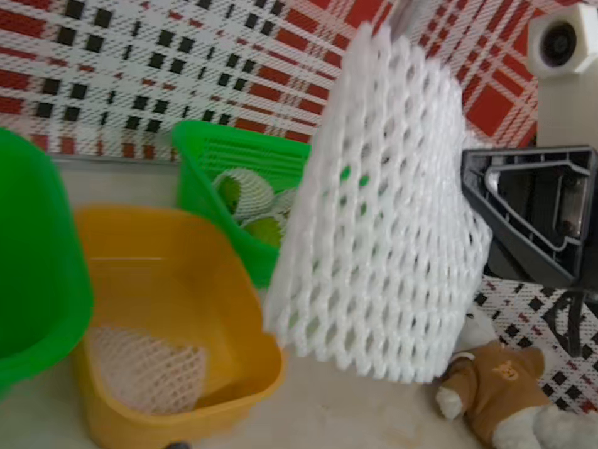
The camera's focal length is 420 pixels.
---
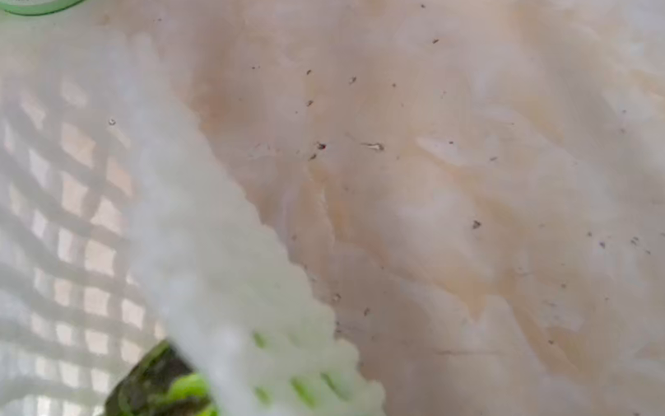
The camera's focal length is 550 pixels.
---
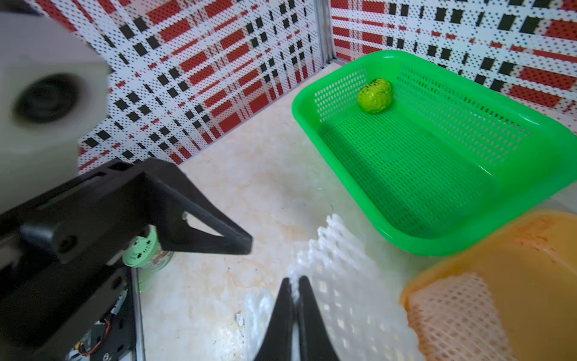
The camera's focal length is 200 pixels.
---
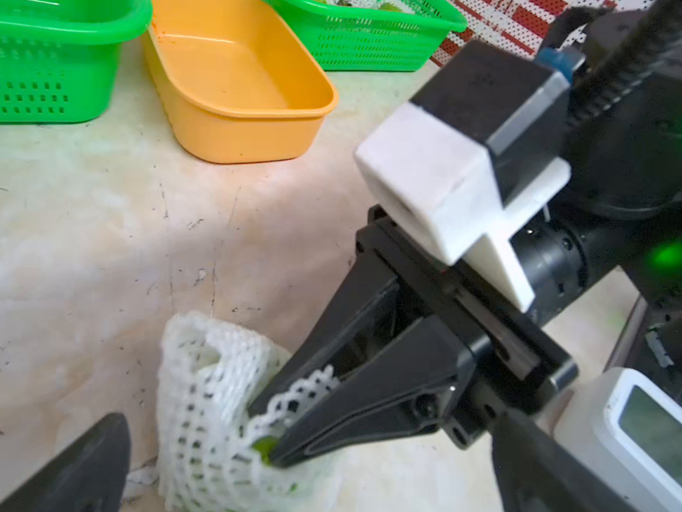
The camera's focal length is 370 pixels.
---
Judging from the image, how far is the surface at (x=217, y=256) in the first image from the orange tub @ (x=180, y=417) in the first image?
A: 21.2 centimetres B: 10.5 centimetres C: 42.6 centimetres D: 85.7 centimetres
A
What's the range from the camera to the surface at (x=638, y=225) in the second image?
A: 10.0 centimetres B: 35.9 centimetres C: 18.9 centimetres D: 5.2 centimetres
C
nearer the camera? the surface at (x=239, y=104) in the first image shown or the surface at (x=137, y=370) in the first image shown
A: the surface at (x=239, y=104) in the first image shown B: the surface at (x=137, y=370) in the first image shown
B
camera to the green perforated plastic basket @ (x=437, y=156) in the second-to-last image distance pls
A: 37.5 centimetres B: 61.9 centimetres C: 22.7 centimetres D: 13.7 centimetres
A
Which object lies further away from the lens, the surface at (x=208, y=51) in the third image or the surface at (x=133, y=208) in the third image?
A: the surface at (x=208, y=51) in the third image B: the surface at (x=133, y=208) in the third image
A
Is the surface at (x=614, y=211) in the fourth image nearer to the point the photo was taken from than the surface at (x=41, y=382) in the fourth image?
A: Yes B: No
A
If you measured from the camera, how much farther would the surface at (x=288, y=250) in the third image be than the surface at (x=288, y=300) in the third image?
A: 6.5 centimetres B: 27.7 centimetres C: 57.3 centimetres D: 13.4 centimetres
B
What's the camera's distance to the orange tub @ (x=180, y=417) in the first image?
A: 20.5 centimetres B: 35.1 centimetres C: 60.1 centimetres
B
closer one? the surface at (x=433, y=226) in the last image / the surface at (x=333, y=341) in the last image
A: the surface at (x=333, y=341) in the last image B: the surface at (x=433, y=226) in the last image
B
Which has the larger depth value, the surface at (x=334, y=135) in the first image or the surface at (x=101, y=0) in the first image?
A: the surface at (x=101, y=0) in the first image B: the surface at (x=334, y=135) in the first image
A
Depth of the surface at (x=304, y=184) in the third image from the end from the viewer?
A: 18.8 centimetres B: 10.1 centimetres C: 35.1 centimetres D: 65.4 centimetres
A
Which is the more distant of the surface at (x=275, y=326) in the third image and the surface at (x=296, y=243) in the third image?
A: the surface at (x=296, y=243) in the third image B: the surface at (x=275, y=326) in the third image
A
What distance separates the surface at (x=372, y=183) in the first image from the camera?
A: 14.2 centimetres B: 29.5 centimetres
A
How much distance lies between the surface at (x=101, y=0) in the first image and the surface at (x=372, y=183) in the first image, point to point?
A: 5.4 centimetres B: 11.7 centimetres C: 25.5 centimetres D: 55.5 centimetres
D
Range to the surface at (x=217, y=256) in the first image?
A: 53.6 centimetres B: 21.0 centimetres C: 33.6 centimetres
A
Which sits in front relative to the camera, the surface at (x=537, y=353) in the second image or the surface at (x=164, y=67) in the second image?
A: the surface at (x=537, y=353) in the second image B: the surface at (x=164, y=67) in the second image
A
